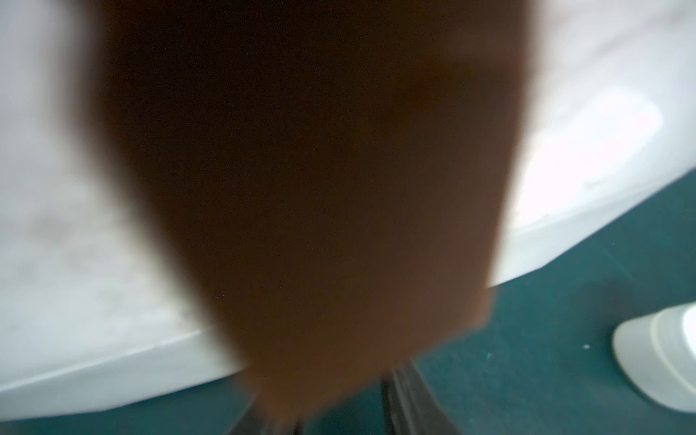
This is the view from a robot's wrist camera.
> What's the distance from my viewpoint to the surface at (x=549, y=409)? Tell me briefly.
Looking through the camera, the surface at (x=549, y=409) is about 10.5 centimeters away.
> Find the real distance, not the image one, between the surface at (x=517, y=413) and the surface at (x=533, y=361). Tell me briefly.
The distance from the surface at (x=517, y=413) to the surface at (x=533, y=361) is 2.3 centimeters.
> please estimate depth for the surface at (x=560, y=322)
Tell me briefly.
The surface at (x=560, y=322) sits 12.1 centimeters from the camera.
